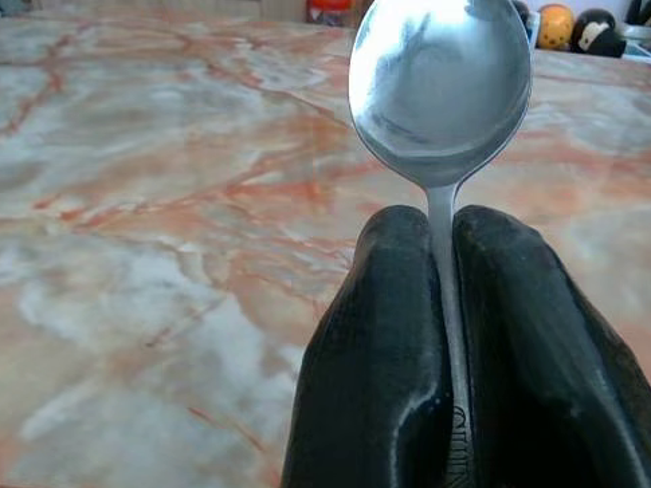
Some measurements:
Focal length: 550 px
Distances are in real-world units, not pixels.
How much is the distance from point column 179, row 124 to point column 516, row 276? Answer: 0.405 m
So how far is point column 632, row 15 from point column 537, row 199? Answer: 1.241 m
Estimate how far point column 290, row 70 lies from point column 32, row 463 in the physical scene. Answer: 0.473 m
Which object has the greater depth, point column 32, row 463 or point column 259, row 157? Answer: point column 259, row 157
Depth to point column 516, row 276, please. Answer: 0.070 m
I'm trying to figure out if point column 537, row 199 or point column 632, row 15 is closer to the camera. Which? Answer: point column 537, row 199
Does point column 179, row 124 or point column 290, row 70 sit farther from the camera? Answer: point column 290, row 70
